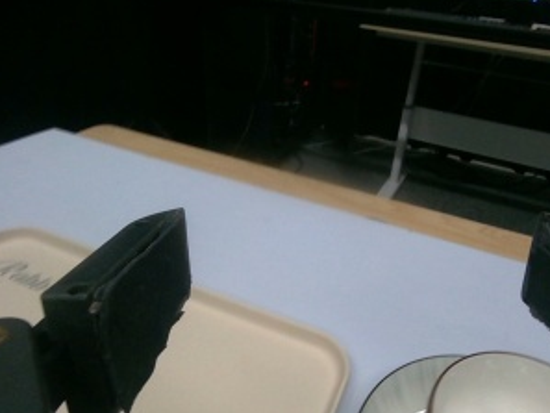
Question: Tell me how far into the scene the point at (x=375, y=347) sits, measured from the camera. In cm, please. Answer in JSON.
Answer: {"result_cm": 32.7}

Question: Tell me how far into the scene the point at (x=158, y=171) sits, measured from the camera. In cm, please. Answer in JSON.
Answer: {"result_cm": 58.8}

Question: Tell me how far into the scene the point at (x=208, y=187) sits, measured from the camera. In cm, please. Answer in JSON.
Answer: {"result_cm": 55.1}

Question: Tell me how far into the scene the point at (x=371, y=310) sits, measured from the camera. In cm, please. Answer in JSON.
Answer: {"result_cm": 36.3}

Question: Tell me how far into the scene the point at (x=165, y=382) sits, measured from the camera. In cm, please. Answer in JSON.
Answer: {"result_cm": 29.8}

